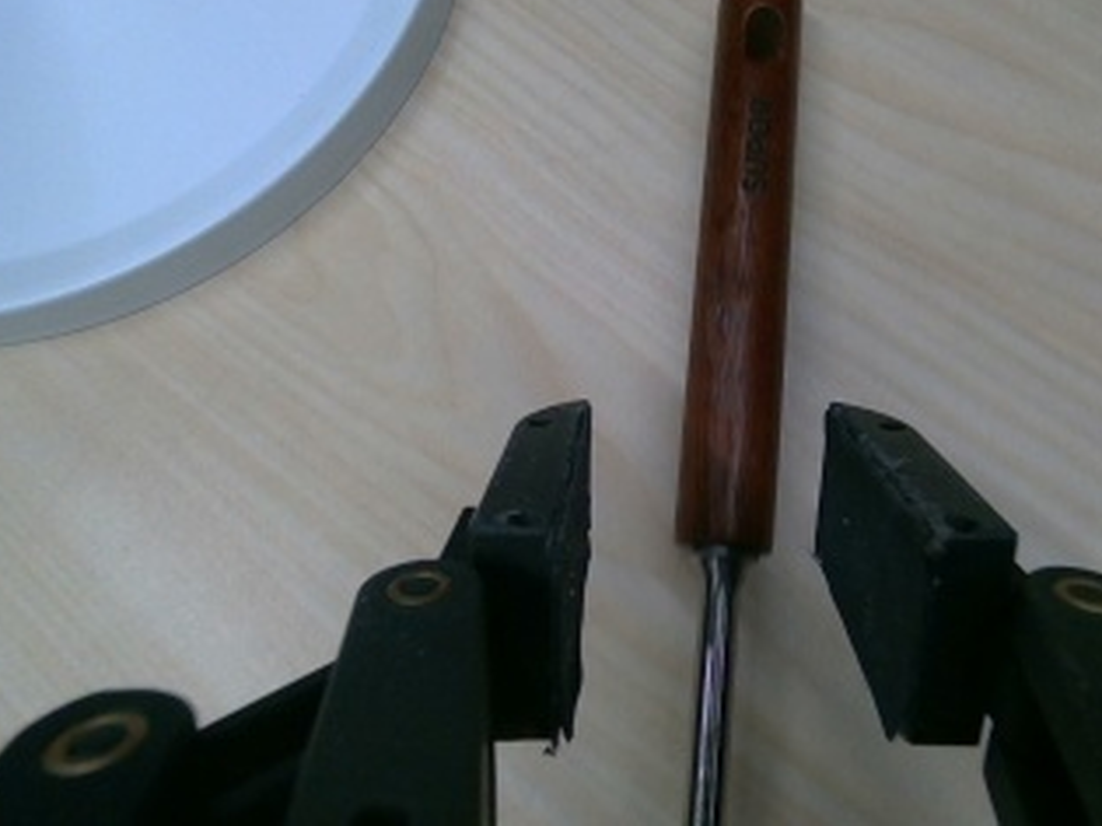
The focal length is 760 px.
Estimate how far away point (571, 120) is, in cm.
17.0
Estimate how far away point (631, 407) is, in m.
0.15
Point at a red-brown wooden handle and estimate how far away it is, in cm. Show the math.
Location: (732, 379)
Opposite edges: (699, 264), (786, 270)
Apparent size = √((786 - 699)² + (270 - 264)²) = 87 px
True size ≈ 1.6 cm
Distance from the camera = focal length × true size / apparent size = 760 × 1.6 / 87 = 14.0 cm
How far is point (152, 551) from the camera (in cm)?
14.8
